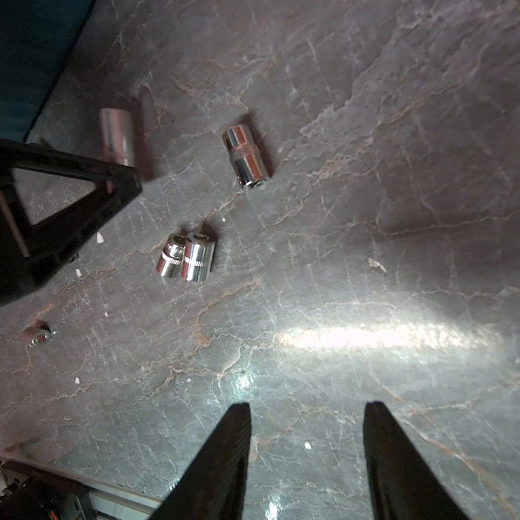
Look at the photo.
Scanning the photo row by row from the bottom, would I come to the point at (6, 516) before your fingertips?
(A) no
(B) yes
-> B
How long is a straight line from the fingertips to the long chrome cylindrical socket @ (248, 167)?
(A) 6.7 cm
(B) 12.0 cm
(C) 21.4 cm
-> B
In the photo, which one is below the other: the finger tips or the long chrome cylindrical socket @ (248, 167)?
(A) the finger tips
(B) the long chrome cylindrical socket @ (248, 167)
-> A
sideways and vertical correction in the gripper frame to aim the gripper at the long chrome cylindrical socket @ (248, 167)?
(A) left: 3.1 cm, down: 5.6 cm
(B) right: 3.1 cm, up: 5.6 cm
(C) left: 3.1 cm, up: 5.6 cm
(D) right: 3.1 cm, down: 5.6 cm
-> C
